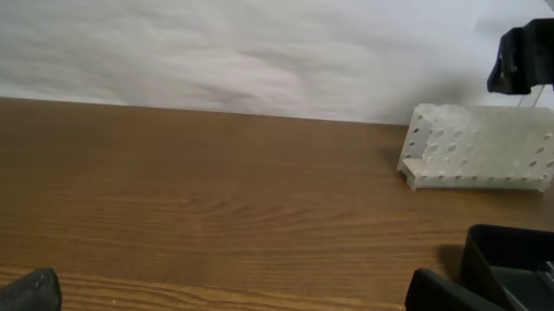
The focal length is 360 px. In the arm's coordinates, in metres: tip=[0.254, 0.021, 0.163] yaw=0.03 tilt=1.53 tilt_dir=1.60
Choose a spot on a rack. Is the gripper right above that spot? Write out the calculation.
Rack: at (487, 148)
Spot straight below the gripper: below the picture
Offset right in the picture: about 0.290 m
Offset up in the picture: about 0.326 m
Picture right, in the arm's axes = (cos(yaw), sin(yaw)) = (cos(0.03), sin(0.03)) = (1.000, 0.030)
Picture up, in the arm's axes = (-sin(yaw), cos(yaw)) = (-0.030, 1.000)
Move = offset right * picture right + offset up * picture up = 0.290 * (1.000, 0.030) + 0.326 * (-0.030, 1.000) = (0.280, 0.335) m
Target = tip + move = (0.254, 0.021) + (0.280, 0.335) = (0.534, 0.356) m
Length of the move = sqrt(0.280^2 + 0.335^2) = 0.437 m
Lined up (within 0.02 m)? 0.437 >= 0.02, so no
